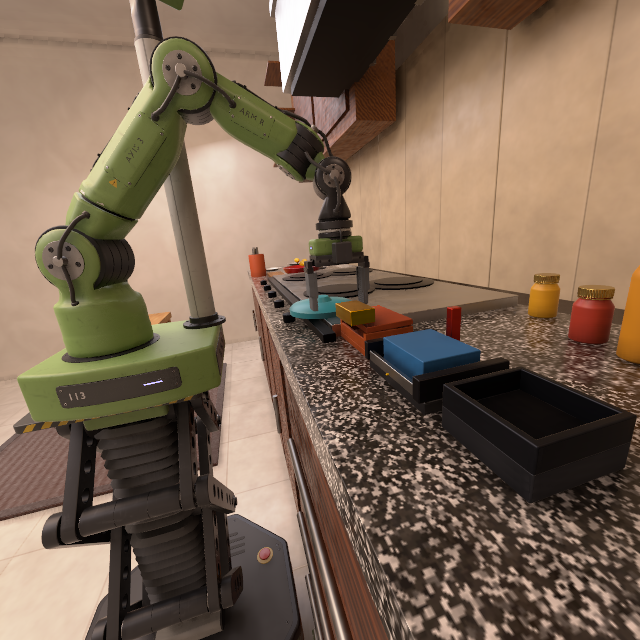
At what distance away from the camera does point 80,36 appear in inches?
98.82

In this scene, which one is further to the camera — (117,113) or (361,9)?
(117,113)

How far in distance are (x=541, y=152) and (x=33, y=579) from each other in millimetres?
2308

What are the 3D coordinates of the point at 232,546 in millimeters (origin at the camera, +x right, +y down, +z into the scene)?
(-274, 709, 908)

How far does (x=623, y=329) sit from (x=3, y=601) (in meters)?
1.969

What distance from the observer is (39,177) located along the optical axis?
2.723 m

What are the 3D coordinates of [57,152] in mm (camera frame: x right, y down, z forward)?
(-2455, -1567, 2715)

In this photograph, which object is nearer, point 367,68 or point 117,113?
point 367,68

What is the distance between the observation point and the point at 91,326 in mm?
464

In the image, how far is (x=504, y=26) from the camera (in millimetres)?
849

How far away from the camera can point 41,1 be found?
84.33 inches

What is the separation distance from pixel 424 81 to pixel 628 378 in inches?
57.82

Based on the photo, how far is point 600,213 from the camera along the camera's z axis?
75.6 cm

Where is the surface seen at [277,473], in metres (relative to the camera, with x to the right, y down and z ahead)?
(-0.220, 0.795, 1.503)

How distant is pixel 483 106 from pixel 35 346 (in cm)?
421.2

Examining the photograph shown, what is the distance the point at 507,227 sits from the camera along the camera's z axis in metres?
1.020

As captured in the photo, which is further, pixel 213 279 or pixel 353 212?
pixel 213 279

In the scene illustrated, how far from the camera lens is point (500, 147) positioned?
1.000 m

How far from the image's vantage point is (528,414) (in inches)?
11.71

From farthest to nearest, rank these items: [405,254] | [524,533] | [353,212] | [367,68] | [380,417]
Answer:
[353,212] → [405,254] → [367,68] → [380,417] → [524,533]

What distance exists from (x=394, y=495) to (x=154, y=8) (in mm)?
802

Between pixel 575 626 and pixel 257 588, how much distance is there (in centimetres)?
90.0

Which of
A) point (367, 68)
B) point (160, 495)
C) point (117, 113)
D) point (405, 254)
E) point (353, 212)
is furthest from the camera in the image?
point (117, 113)
